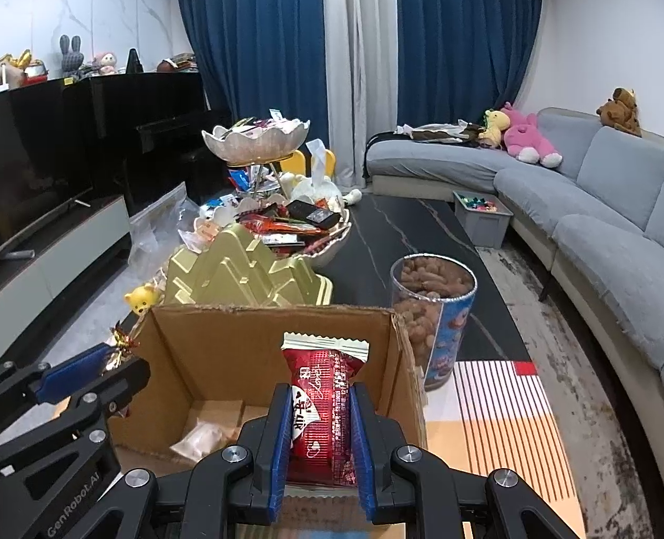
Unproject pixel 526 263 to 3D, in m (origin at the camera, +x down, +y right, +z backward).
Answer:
(-0.055, 0.999, -1.455)

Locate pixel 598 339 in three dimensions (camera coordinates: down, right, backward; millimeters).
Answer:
(193, 865, -768)

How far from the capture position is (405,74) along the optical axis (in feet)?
7.140

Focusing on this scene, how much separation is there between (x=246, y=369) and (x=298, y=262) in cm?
12.5

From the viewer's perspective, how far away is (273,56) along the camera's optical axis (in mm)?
2104

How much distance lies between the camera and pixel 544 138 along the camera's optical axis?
5.794 feet

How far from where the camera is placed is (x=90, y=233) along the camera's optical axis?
1.212 meters

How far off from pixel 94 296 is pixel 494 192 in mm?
2240

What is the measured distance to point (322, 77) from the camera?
2.188 m

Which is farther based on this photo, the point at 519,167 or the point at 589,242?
the point at 519,167

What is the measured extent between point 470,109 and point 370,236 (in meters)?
2.199

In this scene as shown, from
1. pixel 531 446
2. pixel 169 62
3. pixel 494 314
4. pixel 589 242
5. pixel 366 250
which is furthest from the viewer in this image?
pixel 169 62

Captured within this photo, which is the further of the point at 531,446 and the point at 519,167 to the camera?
the point at 519,167

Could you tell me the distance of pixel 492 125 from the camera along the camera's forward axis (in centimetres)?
207.7

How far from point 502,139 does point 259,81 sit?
1896 millimetres

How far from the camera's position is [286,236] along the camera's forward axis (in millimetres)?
483

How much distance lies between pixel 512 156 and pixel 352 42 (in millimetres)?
1445

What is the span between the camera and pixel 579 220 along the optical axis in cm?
91.0

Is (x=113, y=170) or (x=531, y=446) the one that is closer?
(x=531, y=446)

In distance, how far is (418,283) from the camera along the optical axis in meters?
0.372

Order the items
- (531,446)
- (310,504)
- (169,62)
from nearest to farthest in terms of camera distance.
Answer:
(310,504)
(531,446)
(169,62)

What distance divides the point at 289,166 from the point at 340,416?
4.228 ft

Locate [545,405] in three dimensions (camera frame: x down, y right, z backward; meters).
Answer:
(0.169, 0.284, -0.330)
